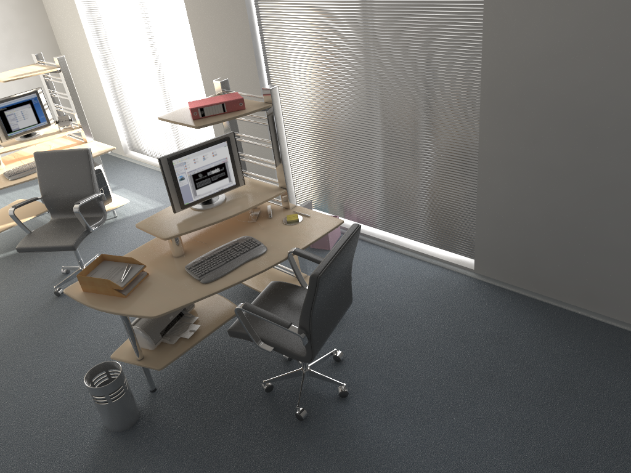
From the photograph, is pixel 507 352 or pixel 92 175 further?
pixel 92 175

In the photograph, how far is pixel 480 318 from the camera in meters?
3.64

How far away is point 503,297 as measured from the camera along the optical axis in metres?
3.79

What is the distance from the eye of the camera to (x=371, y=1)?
3611 mm

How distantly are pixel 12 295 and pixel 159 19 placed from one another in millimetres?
2860

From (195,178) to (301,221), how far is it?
0.72 m

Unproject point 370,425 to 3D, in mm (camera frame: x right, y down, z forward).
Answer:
(304, 1045, 3014)

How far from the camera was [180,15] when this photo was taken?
204 inches

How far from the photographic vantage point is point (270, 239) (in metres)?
3.41

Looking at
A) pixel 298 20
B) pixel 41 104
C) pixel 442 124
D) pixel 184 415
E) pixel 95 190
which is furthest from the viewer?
pixel 41 104

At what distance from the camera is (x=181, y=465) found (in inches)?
116

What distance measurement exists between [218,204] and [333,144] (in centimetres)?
133

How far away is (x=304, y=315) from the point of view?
2.65 meters

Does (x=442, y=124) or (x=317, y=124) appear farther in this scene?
(x=317, y=124)

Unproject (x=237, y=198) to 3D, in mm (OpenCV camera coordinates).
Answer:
(-515, -254, 3609)

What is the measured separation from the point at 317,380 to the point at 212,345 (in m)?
0.82

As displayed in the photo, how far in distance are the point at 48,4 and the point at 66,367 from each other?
15.5 ft

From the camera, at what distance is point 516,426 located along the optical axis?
2.90 meters

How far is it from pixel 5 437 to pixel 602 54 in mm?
3967

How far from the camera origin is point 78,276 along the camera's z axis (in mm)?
3109

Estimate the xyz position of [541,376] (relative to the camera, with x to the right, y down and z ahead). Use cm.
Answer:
(131, 81, 316)

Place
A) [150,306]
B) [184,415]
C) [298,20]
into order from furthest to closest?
[298,20]
[184,415]
[150,306]

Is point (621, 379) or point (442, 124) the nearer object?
point (621, 379)
